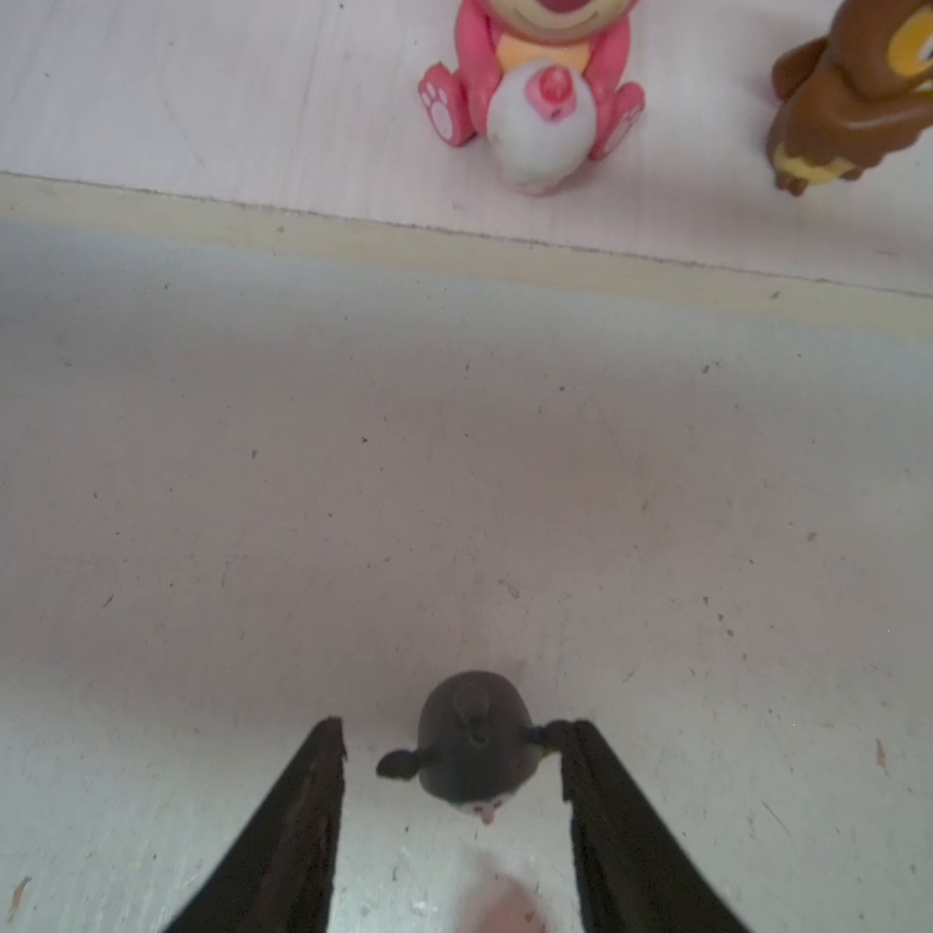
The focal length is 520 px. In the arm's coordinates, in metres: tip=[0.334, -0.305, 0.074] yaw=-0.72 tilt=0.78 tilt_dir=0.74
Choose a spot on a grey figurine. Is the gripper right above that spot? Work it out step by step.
Grey figurine: at (482, 746)
Spot straight below the gripper: (441, 731)
Gap right in the picture ≈ 0.009 m
Gap up in the picture ≈ -0.003 m
Picture right, in the arm's axes = (cos(yaw), sin(yaw)) = (cos(-0.72), sin(-0.72)) = (0.752, -0.659)
Picture up, in the arm's axes = (-sin(yaw), cos(yaw)) = (0.659, 0.752)
Move = gap right · picture right + gap up · picture up = 0.009 · (0.752, -0.659) + (-0.003) · (0.659, 0.752) = (0.005, -0.008) m
Target = tip + move = (0.334, -0.305) + (0.005, -0.008) = (0.339, -0.313) m
Distance to move = √(0.005² + (-0.008)²) = 0.009 m
Lined up (within 0.02 m)? 0.009 < 0.02, so yes
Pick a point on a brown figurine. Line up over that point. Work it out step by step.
Brown figurine: at (861, 105)
Spot straight below the gripper: (441, 731)
Gap right in the picture ≈ 0.080 m
Gap up in the picture ≈ 0.115 m
Picture right, in the arm's axes = (cos(yaw), sin(yaw)) = (cos(-0.72), sin(-0.72)) = (0.752, -0.659)
Picture up, in the arm's axes = (-sin(yaw), cos(yaw)) = (0.659, 0.752)
Move = gap right · picture right + gap up · picture up = 0.080 · (0.752, -0.659) + 0.115 · (0.659, 0.752) = (0.136, 0.034) m
Target = tip + move = (0.334, -0.305) + (0.136, 0.034) = (0.470, -0.271) m
Distance to move = √(0.136² + 0.034²) = 0.140 m
Lined up already (within 0.02 m)? 0.140 ≥ 0.02, so no
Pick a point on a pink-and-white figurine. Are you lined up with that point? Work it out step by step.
Pink-and-white figurine: at (570, 36)
Spot straight below the gripper: (441, 731)
Gap right in the picture ≈ 0.018 m
Gap up in the picture ≈ 0.119 m
Picture right, in the arm's axes = (cos(yaw), sin(yaw)) = (cos(-0.72), sin(-0.72)) = (0.752, -0.659)
Picture up, in the arm's axes = (-sin(yaw), cos(yaw)) = (0.659, 0.752)
Move = gap right · picture right + gap up · picture up = 0.018 · (0.752, -0.659) + 0.119 · (0.659, 0.752) = (0.092, 0.078) m
Target = tip + move = (0.334, -0.305) + (0.092, 0.078) = (0.426, -0.227) m
Distance to move = √(0.092² + 0.078²) = 0.121 m
Lined up (within 0.02 m)? 0.121 ≥ 0.02, so no
